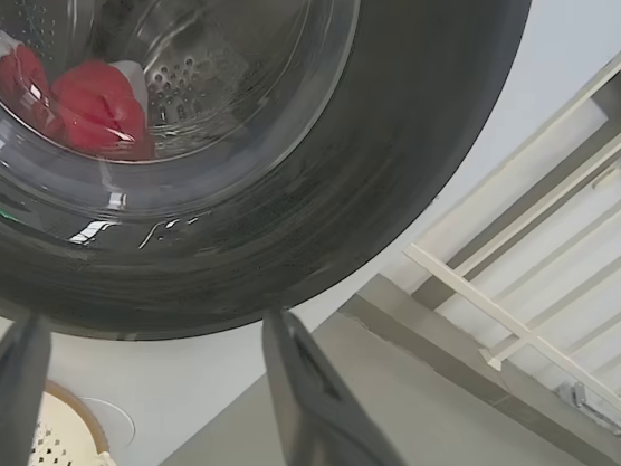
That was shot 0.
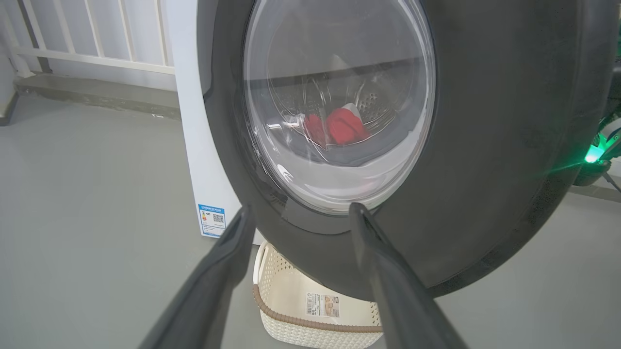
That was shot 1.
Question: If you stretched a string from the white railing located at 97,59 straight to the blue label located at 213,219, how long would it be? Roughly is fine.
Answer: 38 inches

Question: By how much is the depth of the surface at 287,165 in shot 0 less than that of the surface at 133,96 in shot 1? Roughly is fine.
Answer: 25 inches

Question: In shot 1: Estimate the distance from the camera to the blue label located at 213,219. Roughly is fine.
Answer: 23 inches

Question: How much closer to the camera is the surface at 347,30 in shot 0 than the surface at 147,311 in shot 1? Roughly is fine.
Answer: 4 inches

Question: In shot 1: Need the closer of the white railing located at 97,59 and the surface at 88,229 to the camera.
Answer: the surface at 88,229

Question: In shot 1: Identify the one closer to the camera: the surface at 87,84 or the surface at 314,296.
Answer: the surface at 314,296

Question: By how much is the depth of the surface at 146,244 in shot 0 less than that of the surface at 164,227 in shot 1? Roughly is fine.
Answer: 11 inches

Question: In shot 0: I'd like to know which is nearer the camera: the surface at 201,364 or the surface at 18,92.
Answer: the surface at 18,92

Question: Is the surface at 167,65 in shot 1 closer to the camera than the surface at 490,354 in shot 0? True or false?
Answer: true

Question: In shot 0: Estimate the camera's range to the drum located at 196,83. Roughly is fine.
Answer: 17 inches

